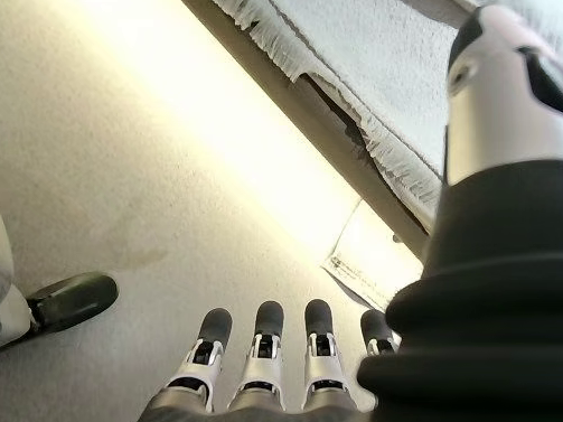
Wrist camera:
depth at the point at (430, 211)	53 cm
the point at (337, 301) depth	66 cm
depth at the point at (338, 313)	66 cm
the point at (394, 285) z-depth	71 cm
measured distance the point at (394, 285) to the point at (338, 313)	14 cm
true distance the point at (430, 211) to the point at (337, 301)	25 cm
